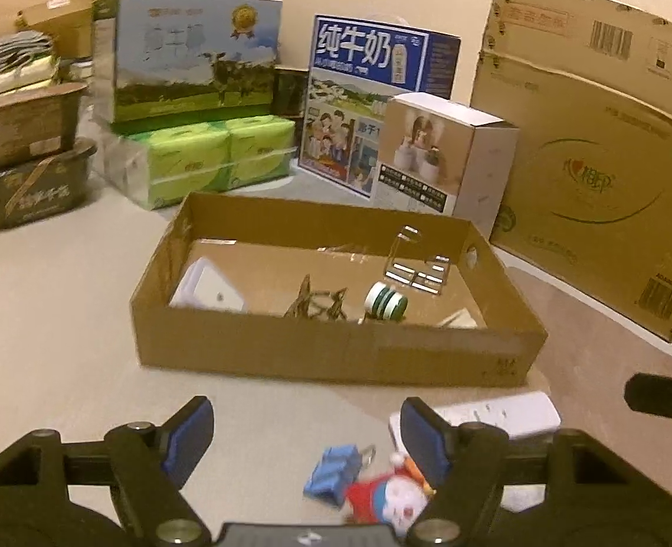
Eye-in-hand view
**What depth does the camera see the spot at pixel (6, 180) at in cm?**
43.5 cm.

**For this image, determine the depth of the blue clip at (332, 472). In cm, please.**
26.1 cm.

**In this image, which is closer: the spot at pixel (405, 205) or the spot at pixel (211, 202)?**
The spot at pixel (211, 202).

